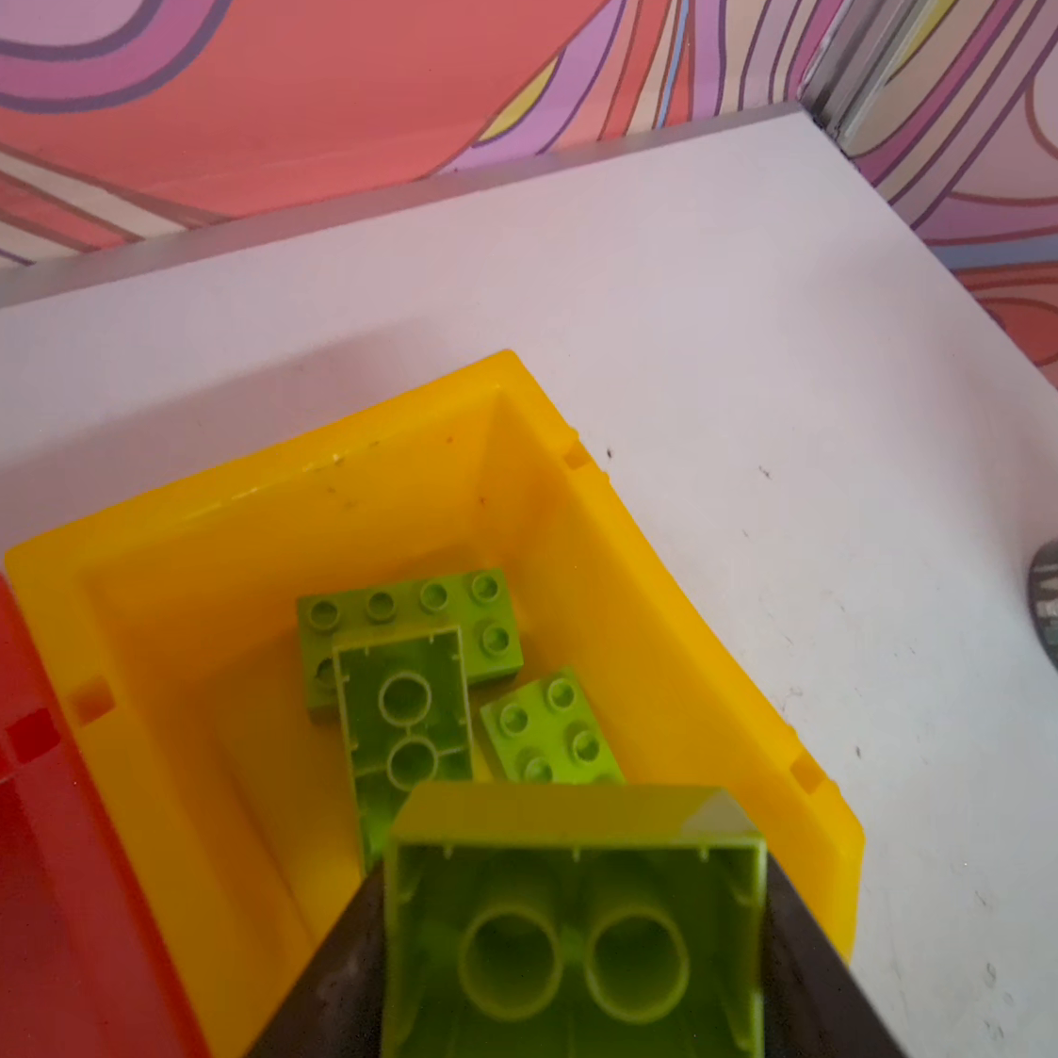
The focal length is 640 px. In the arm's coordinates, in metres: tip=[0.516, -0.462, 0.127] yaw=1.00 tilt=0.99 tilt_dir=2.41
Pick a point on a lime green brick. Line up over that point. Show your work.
Lime green brick: at (573, 944)
Where the gripper would land: (548, 907)
Offset right in the image ≈ 0.001 m
Offset up in the image ≈ -0.004 m
Image right, in the arm's axes = (cos(yaw), sin(yaw)) = (cos(1.00), sin(1.00)) = (0.540, 0.841)
Image up, in the arm's axes = (-sin(yaw), cos(yaw)) = (-0.841, 0.540)
Move = offset right × image right + offset up × image up = 0.001 × (0.540, 0.841) + (-0.004) × (-0.841, 0.540) = (0.004, -0.001) m
Target = tip + move = (0.516, -0.462) + (0.004, -0.001) = (0.520, -0.463) m
Distance to move = √(0.004² + (-0.001)²) = 0.004 m
Lined up to begin with (within 0.02 m)? 0.004 < 0.02, so yes
